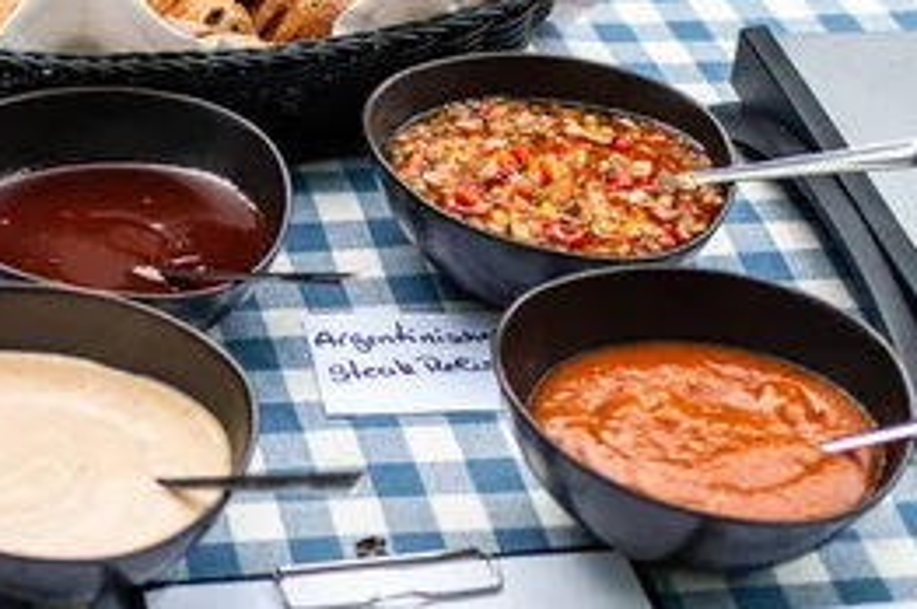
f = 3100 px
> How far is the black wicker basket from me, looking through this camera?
4.8 ft
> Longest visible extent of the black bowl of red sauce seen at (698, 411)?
0.6 ft
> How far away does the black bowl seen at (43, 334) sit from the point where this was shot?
4.3 ft
